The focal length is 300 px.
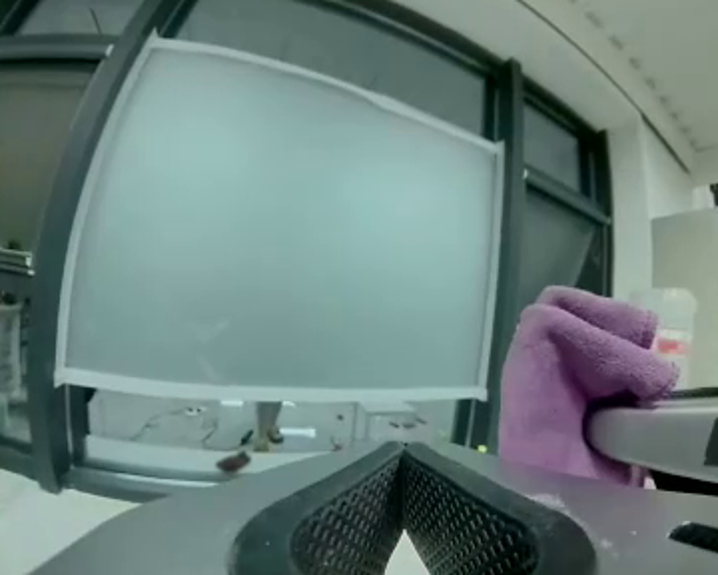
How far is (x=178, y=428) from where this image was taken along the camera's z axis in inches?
41.99

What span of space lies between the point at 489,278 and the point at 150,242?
1.35 meters

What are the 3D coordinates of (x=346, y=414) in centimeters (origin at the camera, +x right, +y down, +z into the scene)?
(-6.5, 56.8, 129.2)

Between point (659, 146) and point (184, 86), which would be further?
point (659, 146)

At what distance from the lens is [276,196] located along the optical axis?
1030 mm

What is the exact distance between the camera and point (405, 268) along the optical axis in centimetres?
118.2

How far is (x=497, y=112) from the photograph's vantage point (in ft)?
4.53

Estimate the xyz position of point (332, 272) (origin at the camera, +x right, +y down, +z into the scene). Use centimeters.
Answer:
(-9.8, -5.4, 108.7)

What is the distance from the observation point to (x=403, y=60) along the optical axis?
1.26 meters

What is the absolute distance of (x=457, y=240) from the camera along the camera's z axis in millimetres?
1266

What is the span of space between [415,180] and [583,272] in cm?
123.1

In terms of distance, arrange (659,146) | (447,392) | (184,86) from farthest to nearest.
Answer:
1. (659,146)
2. (447,392)
3. (184,86)

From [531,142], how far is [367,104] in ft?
3.54

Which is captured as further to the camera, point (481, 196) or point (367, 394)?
point (481, 196)

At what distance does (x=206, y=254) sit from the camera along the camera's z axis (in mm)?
955

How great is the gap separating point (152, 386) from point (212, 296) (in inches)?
14.39

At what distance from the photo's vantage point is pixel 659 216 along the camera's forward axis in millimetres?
1395

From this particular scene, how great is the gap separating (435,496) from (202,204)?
1.08 m

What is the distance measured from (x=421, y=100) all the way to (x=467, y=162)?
37.5 cm

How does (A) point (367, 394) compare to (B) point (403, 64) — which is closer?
(A) point (367, 394)

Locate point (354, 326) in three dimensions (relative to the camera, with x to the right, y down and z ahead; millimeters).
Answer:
(-20, 144, 1109)

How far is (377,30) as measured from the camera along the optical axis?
4.009 feet

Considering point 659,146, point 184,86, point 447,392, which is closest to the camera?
point 184,86
